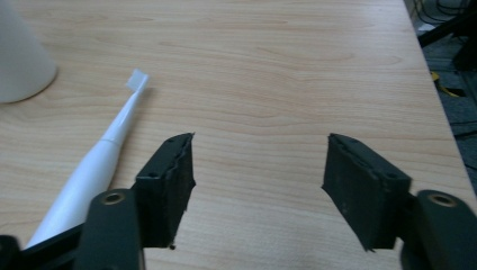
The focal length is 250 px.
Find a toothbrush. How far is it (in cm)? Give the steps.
Position in the image: (91, 176)
Opposite edges: (83, 158), (112, 175)
Size in the image = sqrt((112 - 83)**2 + (175 - 158)**2) = 34 px
Physical size ~ 2.2 cm
Distance = focal length * physical size / size in the image = 250 * 2.2 / 34 = 16.2 cm
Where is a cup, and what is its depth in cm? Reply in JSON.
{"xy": [27, 64], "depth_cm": 22.9}
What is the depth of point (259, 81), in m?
0.230
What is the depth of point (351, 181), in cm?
8.1
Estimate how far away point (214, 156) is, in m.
0.182
